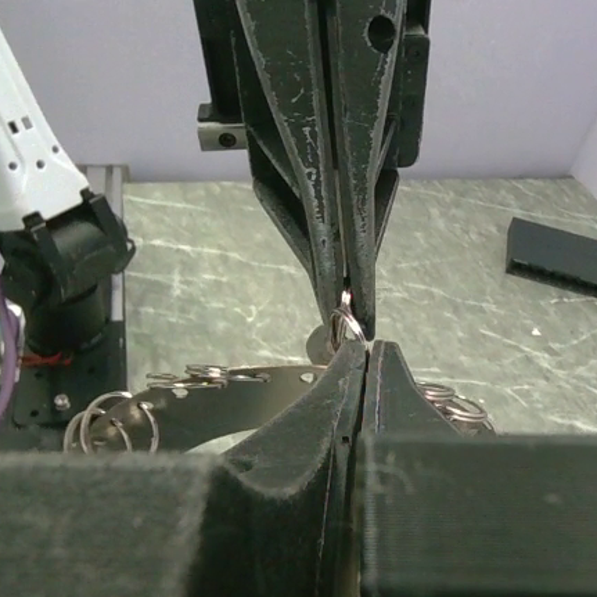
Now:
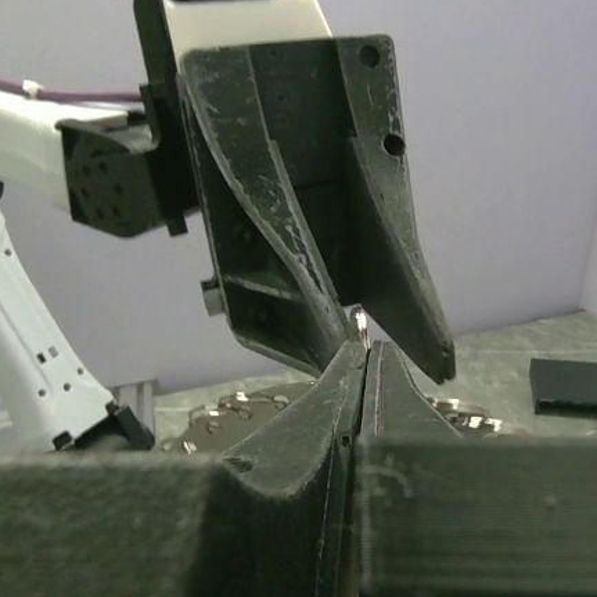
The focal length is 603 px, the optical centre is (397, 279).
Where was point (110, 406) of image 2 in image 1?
[84, 193]
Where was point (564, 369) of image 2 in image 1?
[542, 234]
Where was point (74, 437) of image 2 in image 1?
[44, 218]
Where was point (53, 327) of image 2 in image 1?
[26, 92]
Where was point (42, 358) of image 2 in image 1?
[14, 127]
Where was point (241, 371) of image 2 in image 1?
[217, 175]
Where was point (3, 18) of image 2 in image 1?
out of view
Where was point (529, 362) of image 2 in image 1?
[510, 220]
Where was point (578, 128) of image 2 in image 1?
out of view
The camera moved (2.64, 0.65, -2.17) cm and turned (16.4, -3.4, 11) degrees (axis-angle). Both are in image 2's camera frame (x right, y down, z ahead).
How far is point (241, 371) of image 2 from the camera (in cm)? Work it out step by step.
Match in image 1: (217, 175)
Lens distortion: small
With the camera's turn undone = (217, 175) rotated by (-16.4, 3.4, -11) degrees = (256, 381)
Parallax in x = 256 - 241 = 15 px
Pixels from centre = 256 - 397 = -141 px
Depth = (focal length · move right - pixels from centre · move ahead) / parallax = (603 · 2.64 - (-141) · (-2.17)) / 15 = (1591.92 - 305.97) / 15 = 1285.95 / 15 = 85.7 cm
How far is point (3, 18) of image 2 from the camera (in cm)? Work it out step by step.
Match in image 1: out of view, so can't triangulate
Estimated depth ≈ 60.8 cm
